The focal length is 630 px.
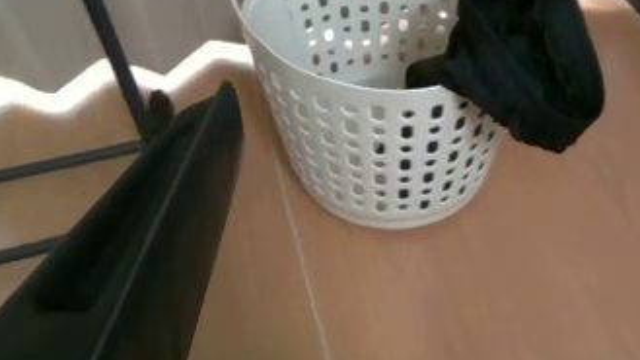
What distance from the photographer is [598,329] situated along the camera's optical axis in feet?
2.71

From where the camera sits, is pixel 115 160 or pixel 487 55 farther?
pixel 115 160

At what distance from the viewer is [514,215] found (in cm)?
96.2

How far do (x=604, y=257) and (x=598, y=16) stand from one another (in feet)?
2.09

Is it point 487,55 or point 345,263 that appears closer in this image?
point 487,55

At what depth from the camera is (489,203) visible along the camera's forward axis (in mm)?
979

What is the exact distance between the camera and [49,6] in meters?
1.11

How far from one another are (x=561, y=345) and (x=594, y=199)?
27.0 cm

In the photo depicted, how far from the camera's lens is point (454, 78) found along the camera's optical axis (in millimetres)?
673

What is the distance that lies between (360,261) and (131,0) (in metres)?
0.58

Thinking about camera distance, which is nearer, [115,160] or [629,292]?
[629,292]

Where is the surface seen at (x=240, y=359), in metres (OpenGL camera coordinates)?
(-0.098, -0.231, -0.858)

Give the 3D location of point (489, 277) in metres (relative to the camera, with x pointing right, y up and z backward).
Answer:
(0.248, -0.141, -0.895)

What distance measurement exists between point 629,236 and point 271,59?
60.2 cm

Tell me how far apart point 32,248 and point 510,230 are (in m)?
0.71

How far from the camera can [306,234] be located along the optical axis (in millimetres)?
977

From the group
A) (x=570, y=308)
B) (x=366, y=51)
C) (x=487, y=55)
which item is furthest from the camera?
(x=366, y=51)

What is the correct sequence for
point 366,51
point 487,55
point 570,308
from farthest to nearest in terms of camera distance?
point 366,51 > point 570,308 > point 487,55

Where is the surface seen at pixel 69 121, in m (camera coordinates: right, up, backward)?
(-0.438, 0.107, -1.197)

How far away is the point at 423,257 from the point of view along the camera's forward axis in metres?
0.93

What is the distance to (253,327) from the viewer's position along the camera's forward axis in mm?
885

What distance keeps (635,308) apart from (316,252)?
46.8cm

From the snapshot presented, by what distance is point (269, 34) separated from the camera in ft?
3.01
